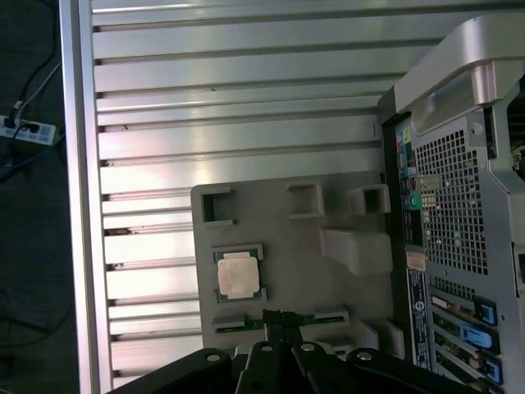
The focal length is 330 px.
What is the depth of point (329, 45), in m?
0.380
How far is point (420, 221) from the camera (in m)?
0.320
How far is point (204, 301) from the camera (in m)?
0.358
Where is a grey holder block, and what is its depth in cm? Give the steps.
Pixel: (367, 200)
Endpoints: (348, 202), (389, 197)
Apparent size = sqrt((389 - 348)^2 + (202 - 197)^2) = 41 px
Physical size ≈ 4.3 cm
Distance from the camera = focal length * physical size / apparent size = 330 * 4.3 / 41 = 34.6 cm
